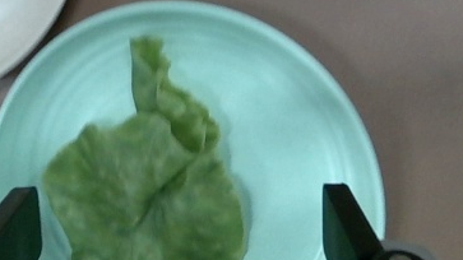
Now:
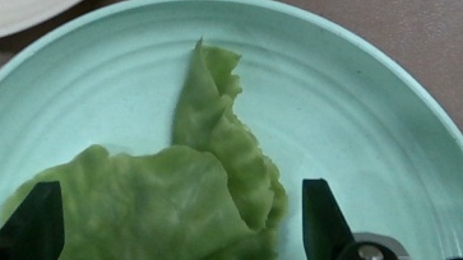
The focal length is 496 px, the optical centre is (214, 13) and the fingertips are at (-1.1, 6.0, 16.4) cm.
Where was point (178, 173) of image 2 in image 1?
[141, 131]
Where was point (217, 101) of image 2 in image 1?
[154, 76]
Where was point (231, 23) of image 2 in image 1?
[151, 18]
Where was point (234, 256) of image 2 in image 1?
[190, 172]
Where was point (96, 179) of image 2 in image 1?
[95, 145]
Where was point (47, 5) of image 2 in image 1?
[24, 39]
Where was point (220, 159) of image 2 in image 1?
[164, 115]
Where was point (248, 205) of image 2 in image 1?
[191, 139]
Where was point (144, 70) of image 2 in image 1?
[104, 64]
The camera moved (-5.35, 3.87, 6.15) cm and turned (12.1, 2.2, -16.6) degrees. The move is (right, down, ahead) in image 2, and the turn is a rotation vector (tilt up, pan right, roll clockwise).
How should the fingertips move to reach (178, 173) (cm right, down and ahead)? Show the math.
Same point in image 1: (141, 131)
Lens distortion: small
With the camera's turn undone = (141, 131) rotated by (-12.1, -2.2, 16.6) degrees = (66, 217)
Disparity in x = 66 - 178 = -112 px
Pixels from centre = 66 - 214 = -148 px
Depth = (focal length * move right - pixels from centre * move ahead) / disparity = (496 * (-5.35) - (-148) * 6.15) / (-112) = (-2653.6 - (-910.2)) / (-112) = -1743.4 / (-112) = 15.6 cm
Right of the camera = (x - centre x) * depth / focal length = (178 - 214) * 15.6 / 496 = -1.1 cm
Down from the camera = (y - centre y) * depth / focal length = (173 - 13) * 15.6 / 496 = 5.0 cm
From the fingertips = (right, down, depth) - fingertips = (-1.1, 5.0, 15.6) - (-1.1, 6.0, 16.4) = (0.0, -1.0, -0.8) cm
Would closing now pinch that exact spot? maybe
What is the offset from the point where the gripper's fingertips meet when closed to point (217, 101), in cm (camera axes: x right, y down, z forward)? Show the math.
Same point in image 1: (154, 76)
Lens distortion: small
With the camera's turn undone = (154, 76) rotated by (-12.1, -2.2, 16.6) degrees = (99, 162)
Disparity in x = 99 - 217 = -118 px
Pixels from centre = 99 - 214 = -115 px
Depth = (focal length * move right - pixels from centre * move ahead) / disparity = (496 * (-5.35) - (-115) * 6.15) / (-118) = (-2653.6 - (-707.25)) / (-118) = -1946.35 / (-118) = 16.5 cm
Right of the camera = (x - centre x) * depth / focal length = (217 - 214) * 16.5 / 496 = 0.1 cm
Down from the camera = (y - centre y) * depth / focal length = (101 - 13) * 16.5 / 496 = 2.9 cm
From the fingertips = (right, down, depth) - fingertips = (0.1, 2.9, 16.5) - (-1.1, 6.0, 16.4) = (1.2, -3.1, 0.1) cm
Would closing now pinch that exact spot? no
